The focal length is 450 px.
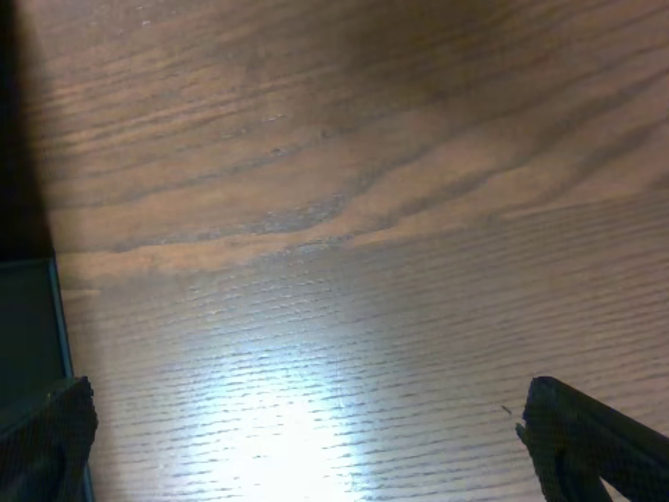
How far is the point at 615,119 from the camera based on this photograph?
0.710ft

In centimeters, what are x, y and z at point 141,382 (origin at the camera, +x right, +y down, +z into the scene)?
(-10.8, 7.4, 24.5)

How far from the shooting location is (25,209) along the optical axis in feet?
0.792

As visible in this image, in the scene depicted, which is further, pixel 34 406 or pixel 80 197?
pixel 80 197

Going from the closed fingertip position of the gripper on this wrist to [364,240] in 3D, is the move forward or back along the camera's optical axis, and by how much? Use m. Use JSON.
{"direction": "forward", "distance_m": 0.135}

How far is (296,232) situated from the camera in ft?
0.760

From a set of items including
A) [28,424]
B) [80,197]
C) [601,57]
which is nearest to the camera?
[28,424]

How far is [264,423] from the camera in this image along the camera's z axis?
242 mm

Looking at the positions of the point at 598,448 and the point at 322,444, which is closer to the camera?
the point at 598,448

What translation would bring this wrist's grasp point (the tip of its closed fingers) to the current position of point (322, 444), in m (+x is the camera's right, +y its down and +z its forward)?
(0.000, 0.068, 0.146)

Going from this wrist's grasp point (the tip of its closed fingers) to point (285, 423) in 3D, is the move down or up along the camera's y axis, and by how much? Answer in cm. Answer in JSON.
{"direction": "down", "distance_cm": 5.8}

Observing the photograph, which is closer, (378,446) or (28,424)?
(28,424)

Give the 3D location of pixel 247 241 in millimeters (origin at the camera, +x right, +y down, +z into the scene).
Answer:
(-46, -5, 234)

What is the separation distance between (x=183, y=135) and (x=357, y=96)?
0.092 meters

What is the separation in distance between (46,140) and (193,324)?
130 mm

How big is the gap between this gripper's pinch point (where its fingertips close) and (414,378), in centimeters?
15.0

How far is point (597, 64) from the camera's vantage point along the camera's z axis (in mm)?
215

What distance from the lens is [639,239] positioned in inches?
8.68

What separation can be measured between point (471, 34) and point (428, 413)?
0.616 ft

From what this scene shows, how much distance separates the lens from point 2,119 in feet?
0.780

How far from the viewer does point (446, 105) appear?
22.1 cm

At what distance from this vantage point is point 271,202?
23.1cm

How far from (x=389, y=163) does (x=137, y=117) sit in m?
0.134

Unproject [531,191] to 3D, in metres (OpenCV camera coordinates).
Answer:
(0.094, -0.028, 0.222)

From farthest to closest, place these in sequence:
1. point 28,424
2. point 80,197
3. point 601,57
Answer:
point 80,197 > point 601,57 > point 28,424

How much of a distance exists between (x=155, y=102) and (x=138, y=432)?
18.2 centimetres

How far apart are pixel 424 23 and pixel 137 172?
0.537 feet
